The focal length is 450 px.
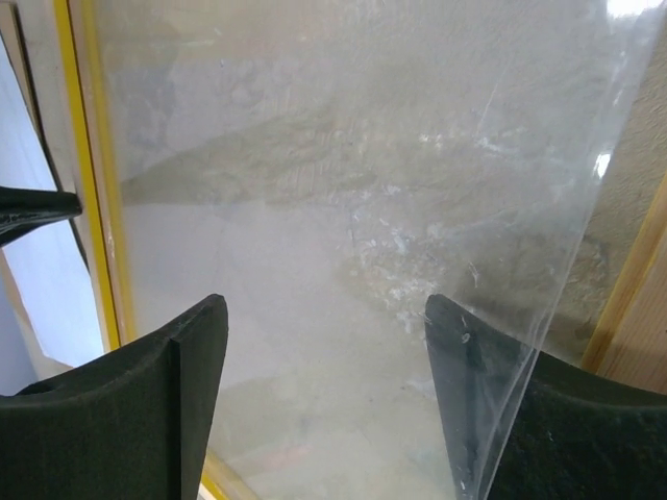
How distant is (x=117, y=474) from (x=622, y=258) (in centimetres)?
12.4

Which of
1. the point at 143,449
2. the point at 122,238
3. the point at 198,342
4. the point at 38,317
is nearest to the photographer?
the point at 143,449

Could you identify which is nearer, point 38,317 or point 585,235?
point 585,235

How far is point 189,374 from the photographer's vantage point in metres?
0.10

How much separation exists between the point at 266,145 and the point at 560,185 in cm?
12.0

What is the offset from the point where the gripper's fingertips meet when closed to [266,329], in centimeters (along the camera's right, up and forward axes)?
(-3.3, -2.4, 8.9)

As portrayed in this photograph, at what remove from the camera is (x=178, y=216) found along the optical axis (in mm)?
265

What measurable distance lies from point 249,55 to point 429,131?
9.0cm

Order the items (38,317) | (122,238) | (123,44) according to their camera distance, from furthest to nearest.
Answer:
(38,317) > (122,238) > (123,44)

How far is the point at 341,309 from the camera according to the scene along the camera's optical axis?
19.6cm

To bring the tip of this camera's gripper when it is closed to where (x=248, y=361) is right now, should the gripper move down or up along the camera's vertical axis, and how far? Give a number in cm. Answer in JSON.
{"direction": "down", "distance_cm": 4.7}

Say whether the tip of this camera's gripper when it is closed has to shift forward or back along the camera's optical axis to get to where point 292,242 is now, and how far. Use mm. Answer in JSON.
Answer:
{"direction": "forward", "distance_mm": 55}

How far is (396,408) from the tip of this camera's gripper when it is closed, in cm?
7.0

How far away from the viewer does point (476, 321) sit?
4.71 inches

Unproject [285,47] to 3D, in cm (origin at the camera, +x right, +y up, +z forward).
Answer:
(-1.9, 7.7, 17.4)

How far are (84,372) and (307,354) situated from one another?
5.65 inches

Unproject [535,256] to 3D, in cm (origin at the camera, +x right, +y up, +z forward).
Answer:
(5.9, -0.2, 13.3)

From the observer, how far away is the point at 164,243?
28.8 centimetres

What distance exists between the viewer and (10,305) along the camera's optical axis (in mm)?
686

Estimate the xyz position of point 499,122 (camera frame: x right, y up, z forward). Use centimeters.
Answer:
(4.7, 3.6, 12.9)

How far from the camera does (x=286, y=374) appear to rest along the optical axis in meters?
0.24

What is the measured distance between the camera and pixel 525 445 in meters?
0.07

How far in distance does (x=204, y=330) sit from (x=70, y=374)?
0.04 m

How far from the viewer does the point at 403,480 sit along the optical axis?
0.656 feet

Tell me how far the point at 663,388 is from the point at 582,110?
0.251 ft

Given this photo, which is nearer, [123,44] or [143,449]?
[143,449]

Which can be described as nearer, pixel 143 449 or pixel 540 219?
pixel 143 449
